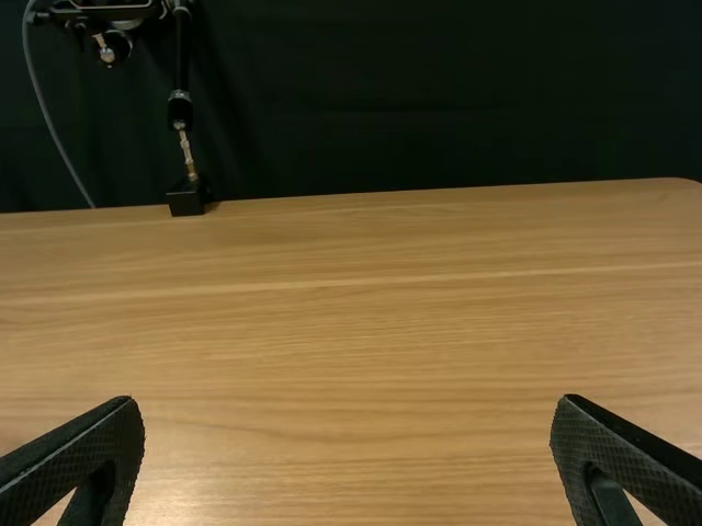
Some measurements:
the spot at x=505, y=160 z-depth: 682 mm
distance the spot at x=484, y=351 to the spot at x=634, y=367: 104 mm
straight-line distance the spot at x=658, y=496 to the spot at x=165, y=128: 734 mm
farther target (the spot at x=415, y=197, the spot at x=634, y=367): the spot at x=415, y=197
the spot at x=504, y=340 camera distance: 335 mm
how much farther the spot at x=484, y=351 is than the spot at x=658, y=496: 263 mm
